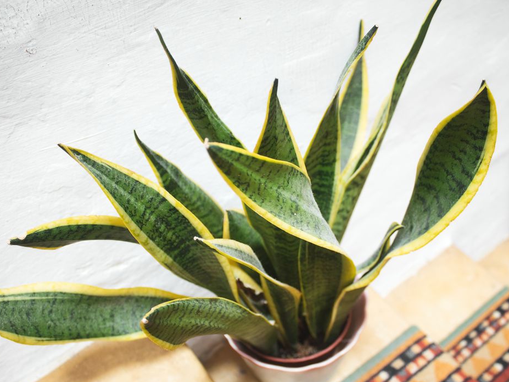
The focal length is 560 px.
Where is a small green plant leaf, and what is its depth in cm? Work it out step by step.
Pixel: (330, 141)
Edge pixels: (322, 215), (373, 26)
Apparent size = √((373 - 322)² + (215 - 26)²) = 196 px
Physical size ≈ 22.2 cm
Distance from the camera = focal length × physical size / apparent size = 560 × 22.2 / 196 = 63.4 cm
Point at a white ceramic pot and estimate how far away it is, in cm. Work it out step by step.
Pixel: (307, 366)
Edge pixels: (257, 377), (358, 338)
Apparent size = √((358 - 257)² + (377 - 338)²) = 108 px
Physical size ≈ 14.7 cm
Distance from the camera = focal length × physical size / apparent size = 560 × 14.7 / 108 = 76.2 cm
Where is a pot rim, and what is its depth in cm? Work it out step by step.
Pixel: (320, 363)
Edge pixels: (248, 361), (362, 328)
Apparent size = √((362 - 248)² + (361 - 328)²) = 119 px
Physical size ≈ 15.6 cm
Distance from the camera = focal length × physical size / apparent size = 560 × 15.6 / 119 = 73.4 cm
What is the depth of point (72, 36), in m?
0.574
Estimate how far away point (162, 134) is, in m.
0.681
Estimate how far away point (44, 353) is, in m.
0.785
